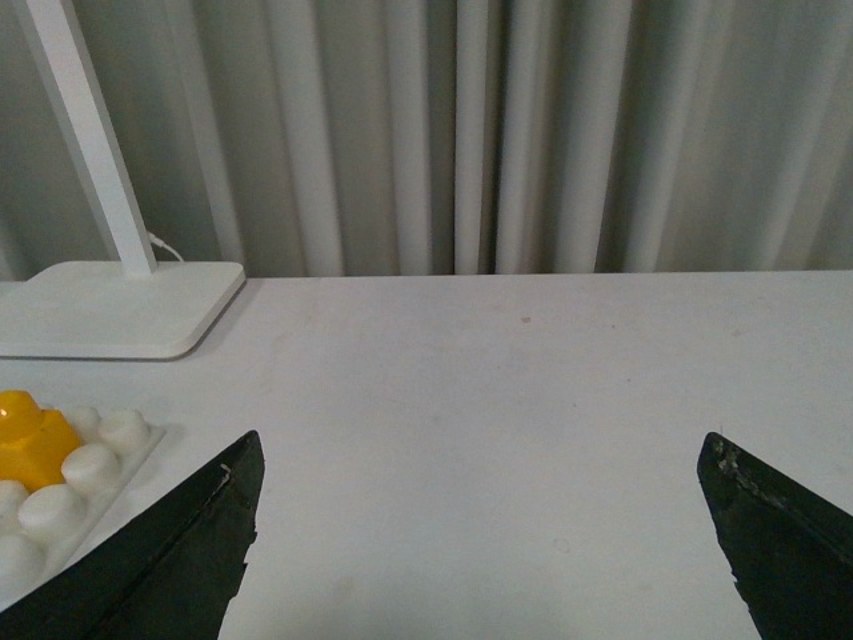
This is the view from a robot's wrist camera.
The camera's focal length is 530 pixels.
* **the yellow block depth along approach from the fingertips:** 0.15 meters
* **the yellow block left or right of hand:** left
